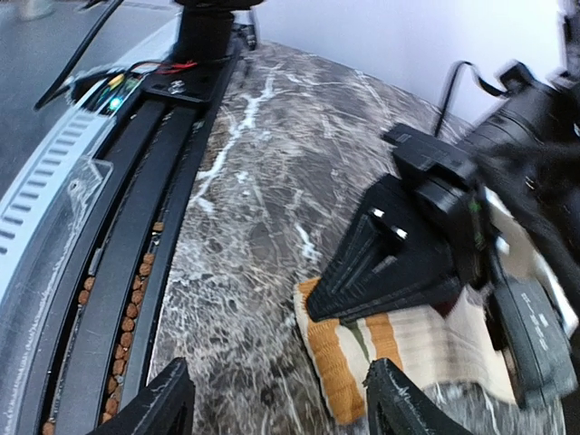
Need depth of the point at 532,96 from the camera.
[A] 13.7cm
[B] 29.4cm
A
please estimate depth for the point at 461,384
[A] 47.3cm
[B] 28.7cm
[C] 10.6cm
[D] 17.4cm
D
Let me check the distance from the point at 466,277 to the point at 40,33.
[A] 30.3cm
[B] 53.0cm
B
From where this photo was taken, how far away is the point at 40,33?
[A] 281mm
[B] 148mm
A
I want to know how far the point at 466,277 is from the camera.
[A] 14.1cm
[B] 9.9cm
A
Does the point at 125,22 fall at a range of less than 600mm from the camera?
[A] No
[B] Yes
B
